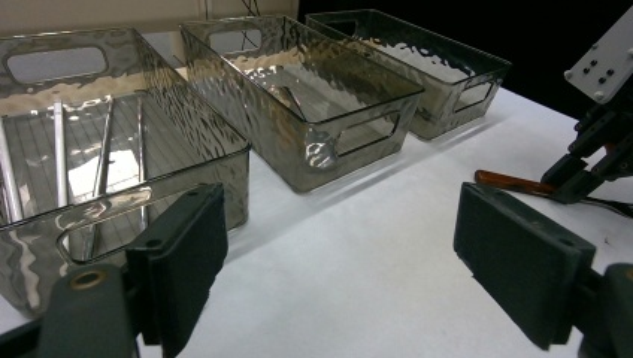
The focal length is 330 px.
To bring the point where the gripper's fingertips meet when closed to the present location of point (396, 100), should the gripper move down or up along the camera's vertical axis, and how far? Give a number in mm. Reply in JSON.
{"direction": "up", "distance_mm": 80}

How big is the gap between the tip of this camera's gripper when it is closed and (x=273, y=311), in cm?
13.2

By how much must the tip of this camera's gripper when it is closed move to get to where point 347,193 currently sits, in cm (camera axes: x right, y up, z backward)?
(2.0, -0.6, -19.4)

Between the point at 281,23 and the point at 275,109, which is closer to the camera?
the point at 275,109

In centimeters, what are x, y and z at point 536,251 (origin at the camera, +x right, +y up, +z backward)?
(4.7, -1.5, -6.9)

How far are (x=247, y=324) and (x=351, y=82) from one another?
0.30 metres

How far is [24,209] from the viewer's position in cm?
24.5

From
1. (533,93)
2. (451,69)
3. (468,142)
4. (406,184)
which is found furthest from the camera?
(533,93)

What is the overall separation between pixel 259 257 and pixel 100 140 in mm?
210

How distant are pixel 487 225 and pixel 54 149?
36.4cm

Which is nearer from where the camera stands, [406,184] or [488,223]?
[488,223]

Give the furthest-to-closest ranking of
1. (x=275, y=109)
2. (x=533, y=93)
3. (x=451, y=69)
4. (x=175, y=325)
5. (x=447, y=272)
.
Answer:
1. (x=533, y=93)
2. (x=451, y=69)
3. (x=275, y=109)
4. (x=447, y=272)
5. (x=175, y=325)

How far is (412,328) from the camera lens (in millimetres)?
214

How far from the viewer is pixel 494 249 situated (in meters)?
0.08

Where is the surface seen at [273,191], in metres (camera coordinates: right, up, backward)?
(-0.039, -0.011, -0.298)

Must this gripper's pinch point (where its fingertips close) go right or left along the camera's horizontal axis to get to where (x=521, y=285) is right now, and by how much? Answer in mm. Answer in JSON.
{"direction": "right", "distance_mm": 37}

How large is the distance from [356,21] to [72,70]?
421 millimetres

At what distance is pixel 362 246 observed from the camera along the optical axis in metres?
0.26

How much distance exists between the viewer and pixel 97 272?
0.06 metres

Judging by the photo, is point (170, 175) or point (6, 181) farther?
point (6, 181)

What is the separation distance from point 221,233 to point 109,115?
1.088 ft

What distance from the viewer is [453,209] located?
12.17 inches

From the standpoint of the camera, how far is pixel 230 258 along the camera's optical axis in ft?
0.78

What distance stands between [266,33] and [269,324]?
40.0 cm

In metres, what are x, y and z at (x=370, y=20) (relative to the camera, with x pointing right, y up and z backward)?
(0.097, 0.282, -0.572)

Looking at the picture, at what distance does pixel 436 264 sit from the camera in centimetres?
25.7

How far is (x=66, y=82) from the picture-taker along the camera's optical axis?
0.35m
